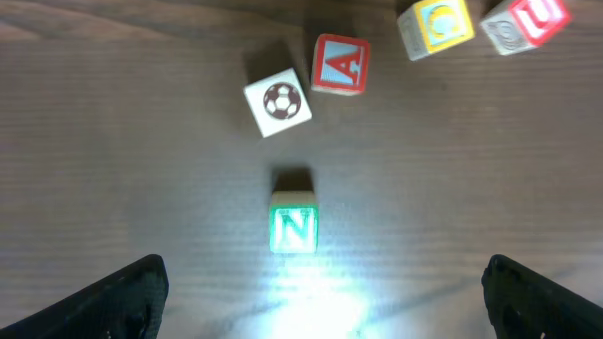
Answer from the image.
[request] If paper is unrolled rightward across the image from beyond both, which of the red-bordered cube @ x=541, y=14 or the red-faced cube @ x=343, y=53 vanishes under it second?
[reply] the red-bordered cube
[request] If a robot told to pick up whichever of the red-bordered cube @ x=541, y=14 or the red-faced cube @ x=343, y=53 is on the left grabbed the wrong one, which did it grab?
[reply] the red-bordered cube
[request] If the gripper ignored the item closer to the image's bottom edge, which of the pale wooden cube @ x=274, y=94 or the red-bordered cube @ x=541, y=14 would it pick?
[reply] the red-bordered cube
